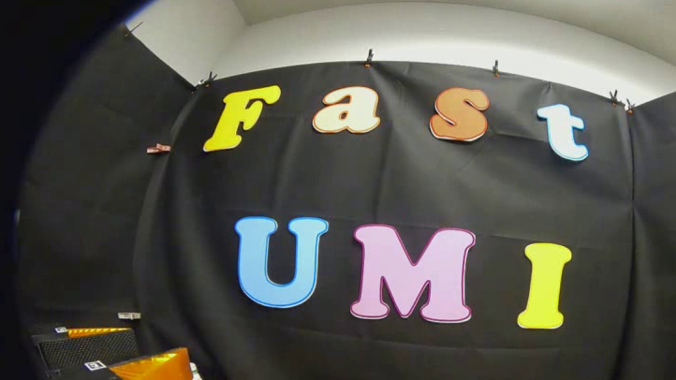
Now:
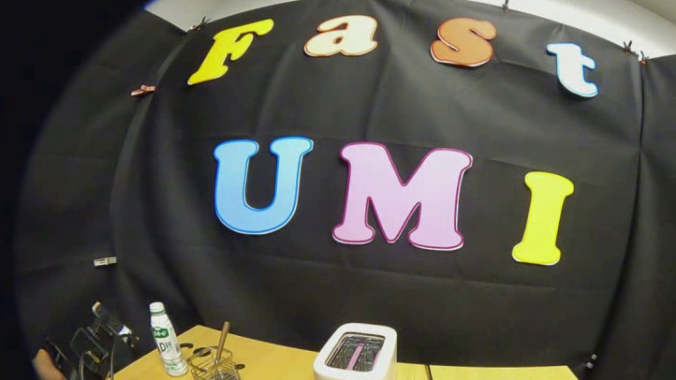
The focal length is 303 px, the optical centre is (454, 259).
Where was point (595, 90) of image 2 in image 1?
[585, 152]
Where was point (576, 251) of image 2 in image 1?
[578, 313]
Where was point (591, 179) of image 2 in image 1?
[588, 243]
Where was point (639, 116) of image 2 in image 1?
[630, 171]
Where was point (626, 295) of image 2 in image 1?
[630, 347]
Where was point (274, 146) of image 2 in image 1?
[292, 225]
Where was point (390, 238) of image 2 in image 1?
[404, 313]
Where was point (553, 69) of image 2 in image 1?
[544, 136]
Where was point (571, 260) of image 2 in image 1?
[574, 322]
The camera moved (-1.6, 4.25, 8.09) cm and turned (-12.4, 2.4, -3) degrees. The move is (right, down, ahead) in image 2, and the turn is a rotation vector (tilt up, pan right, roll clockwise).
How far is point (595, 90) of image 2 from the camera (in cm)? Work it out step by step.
Same point in image 1: (585, 152)
Lens distortion: too large to triangulate
Estimated depth: about 86.7 cm
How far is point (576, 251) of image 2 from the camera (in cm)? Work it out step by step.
Same point in image 1: (578, 313)
Lens distortion: too large to triangulate
Estimated depth: about 93.1 cm
